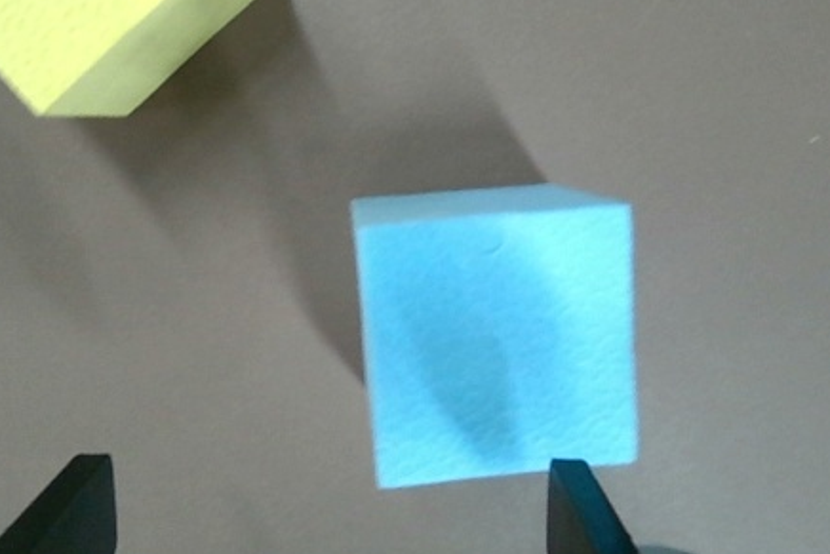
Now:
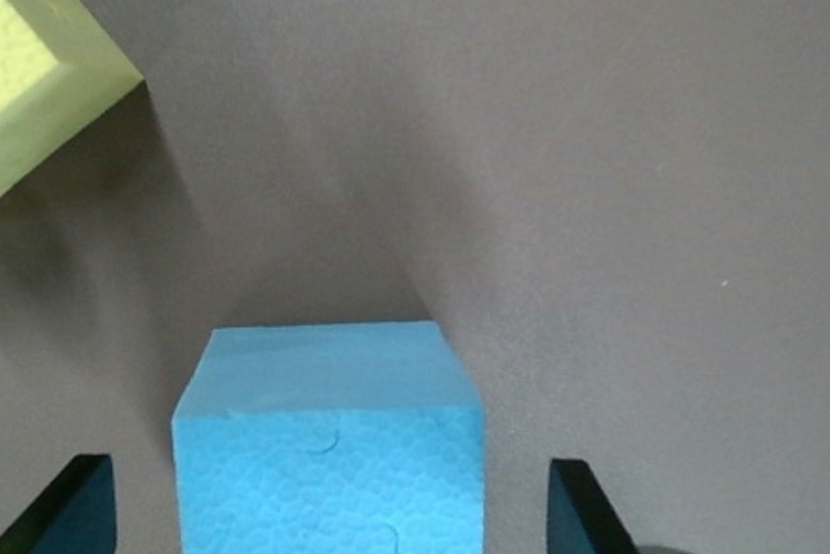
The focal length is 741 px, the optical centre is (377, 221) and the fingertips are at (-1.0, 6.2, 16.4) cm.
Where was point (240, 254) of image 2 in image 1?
[370, 133]
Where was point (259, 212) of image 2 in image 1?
[386, 92]
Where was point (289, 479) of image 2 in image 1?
[460, 277]
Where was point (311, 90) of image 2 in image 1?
out of view
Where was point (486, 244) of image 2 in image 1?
[590, 113]
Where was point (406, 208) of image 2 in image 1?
[517, 82]
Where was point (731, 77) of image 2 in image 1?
out of view
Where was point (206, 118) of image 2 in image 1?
[338, 6]
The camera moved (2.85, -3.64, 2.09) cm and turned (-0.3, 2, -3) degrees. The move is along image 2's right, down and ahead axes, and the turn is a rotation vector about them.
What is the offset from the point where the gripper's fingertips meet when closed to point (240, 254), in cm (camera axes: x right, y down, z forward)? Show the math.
In image 1: (370, 133)
Lens distortion: small
Corrected for the turn = (370, 133) rotated by (0.3, -2, 3) degrees = (349, 128)
Disparity in y = 128 - 254 = -126 px
Pixels from centre = 128 - 221 = -93 px
Depth = (focal length · move down - pixels from centre · move ahead) / disparity = (741 · (-3.64) - (-93) · 2.09) / (-126) = (-2697.24 - (-194.37)) / (-126) = -2502.87 / (-126) = 19.9 cm
Right of the camera = (x - centre x) · depth / focal length = (240 - 377) · 19.9 / 741 = -3.7 cm
Down from the camera = (y - centre y) · depth / focal length = (254 - 221) · 19.9 / 741 = 0.9 cm
From the fingertips = (right, down, depth) - fingertips = (-3.7, 0.9, 19.9) - (-1.0, 6.2, 16.4) = (-2.7, -5.3, 3.5) cm
Would closing now pinch that exact spot? no
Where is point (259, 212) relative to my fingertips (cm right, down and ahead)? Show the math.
In image 1: (386, 92)
Lens distortion: small
Corrected for the turn = (386, 92) rotated by (0.3, -2, 3) degrees = (367, 88)
Disparity in y = 88 - 212 = -124 px
Pixels from centre = 88 - 221 = -133 px
Depth = (focal length · move down - pixels from centre · move ahead) / disparity = (741 · (-3.64) - (-133) · 2.09) / (-124) = (-2697.24 - (-277.97)) / (-124) = -2419.27 / (-124) = 19.5 cm
Right of the camera = (x - centre x) · depth / focal length = (259 - 377) · 19.5 / 741 = -3.1 cm
Down from the camera = (y - centre y) · depth / focal length = (212 - 221) · 19.5 / 741 = -0.2 cm
From the fingertips = (right, down, depth) - fingertips = (-3.1, -0.2, 19.5) - (-1.0, 6.2, 16.4) = (-2.1, -6.4, 3.1) cm
Would closing now pinch that exact spot? no
